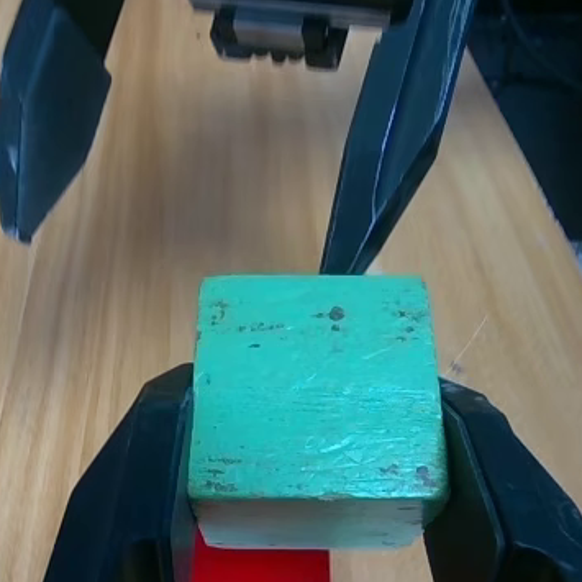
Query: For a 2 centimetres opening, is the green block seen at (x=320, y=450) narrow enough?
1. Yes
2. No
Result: 2.
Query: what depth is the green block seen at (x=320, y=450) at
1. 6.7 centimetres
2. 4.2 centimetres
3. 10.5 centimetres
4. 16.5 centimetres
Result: 3.
